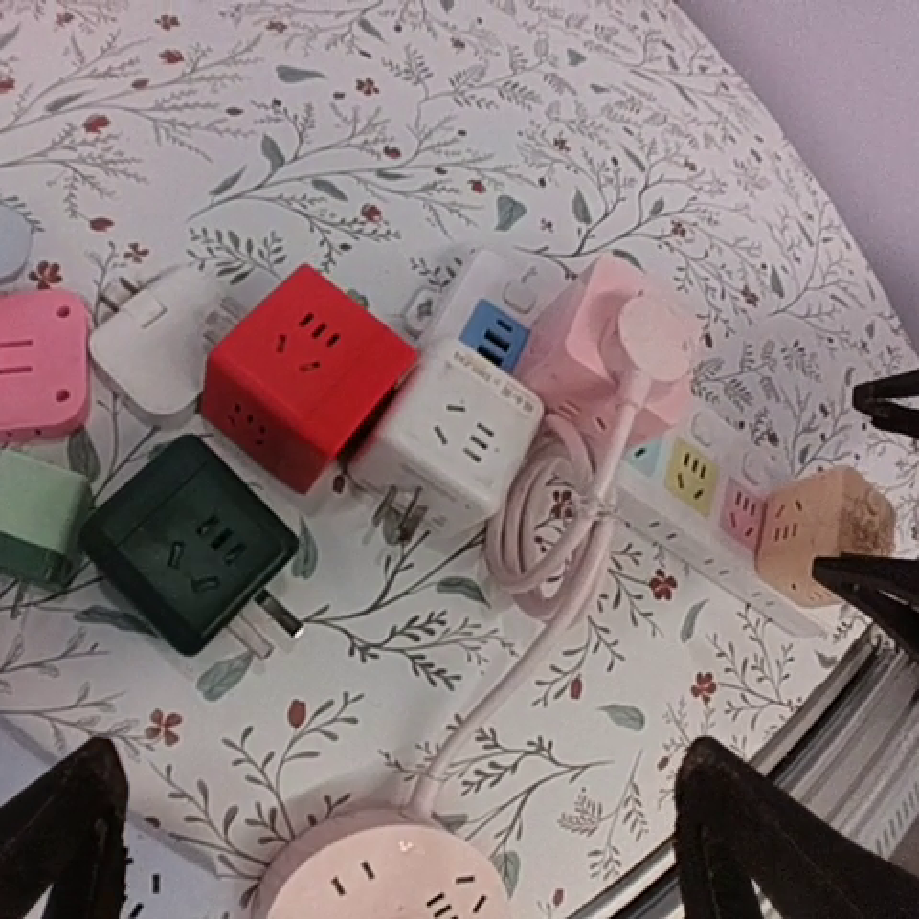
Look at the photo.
### To stop the pink socket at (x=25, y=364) from being pushed sideways into the red cube at (x=305, y=368), which side of the pink socket should a stopper go on, right or left, as the camera sees it?
[A] left
[B] right
[B] right

### In the camera's view, should the gripper head right or left to get from the red cube at (x=305, y=368) to the pink socket?
[A] right
[B] left
[B] left

